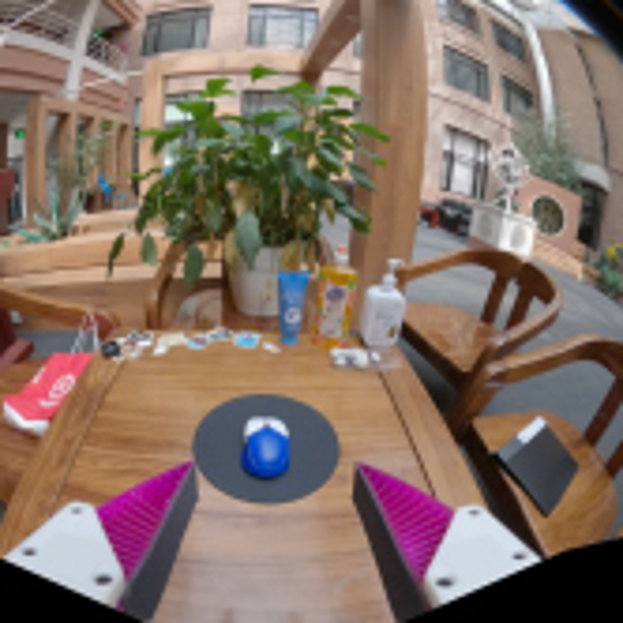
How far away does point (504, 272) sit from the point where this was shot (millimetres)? That's 1352 mm.
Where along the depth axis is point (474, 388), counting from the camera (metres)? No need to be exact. Roughly 0.78 m from the viewpoint.
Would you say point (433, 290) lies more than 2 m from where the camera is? Yes
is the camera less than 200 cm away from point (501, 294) Yes
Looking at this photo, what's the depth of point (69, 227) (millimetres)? I'd say 2275 mm.
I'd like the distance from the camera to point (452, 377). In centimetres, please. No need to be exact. It's roughly 103 cm from the lens.
